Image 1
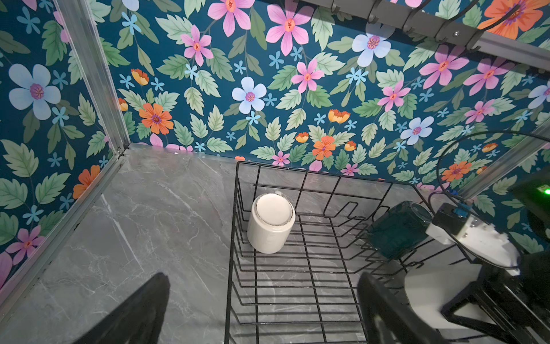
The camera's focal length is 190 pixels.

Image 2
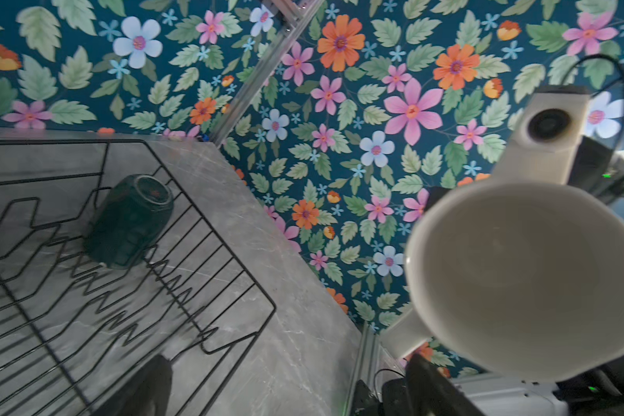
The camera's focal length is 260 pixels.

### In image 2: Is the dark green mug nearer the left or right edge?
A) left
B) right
A

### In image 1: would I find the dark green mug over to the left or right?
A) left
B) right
B

